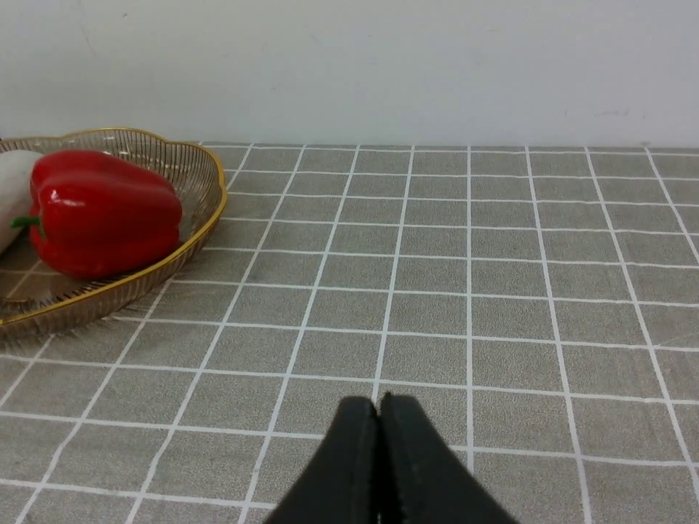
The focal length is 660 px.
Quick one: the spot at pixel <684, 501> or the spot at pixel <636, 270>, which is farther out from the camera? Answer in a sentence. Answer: The spot at pixel <636, 270> is more distant.
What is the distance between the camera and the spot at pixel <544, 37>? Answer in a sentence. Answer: I'd say 0.502 m.
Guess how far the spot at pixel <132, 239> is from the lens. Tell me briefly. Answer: About 0.411 m.
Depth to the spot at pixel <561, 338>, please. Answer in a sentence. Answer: I'd estimate 0.360 m.
